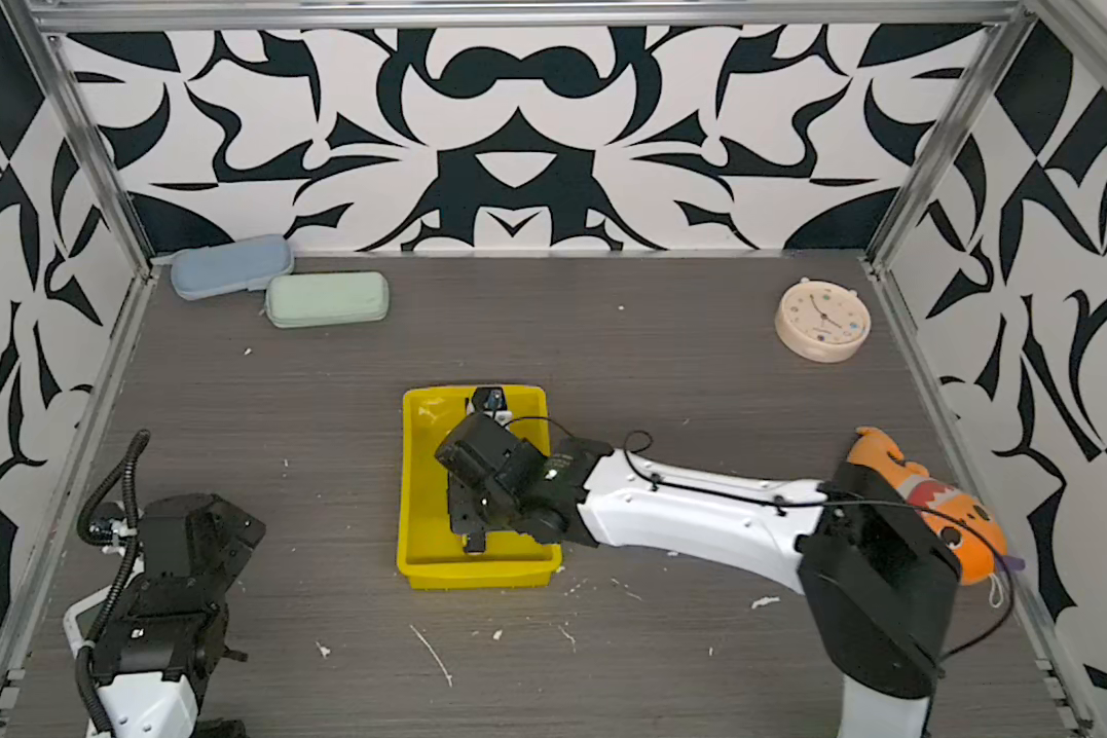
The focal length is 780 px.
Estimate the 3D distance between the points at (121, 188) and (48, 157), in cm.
13.0
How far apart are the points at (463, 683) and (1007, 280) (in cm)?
83.8
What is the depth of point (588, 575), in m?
0.91
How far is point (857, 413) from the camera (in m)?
1.10
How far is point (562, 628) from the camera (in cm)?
86.8
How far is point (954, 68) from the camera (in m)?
1.03
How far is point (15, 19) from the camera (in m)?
0.94
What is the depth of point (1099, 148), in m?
0.84
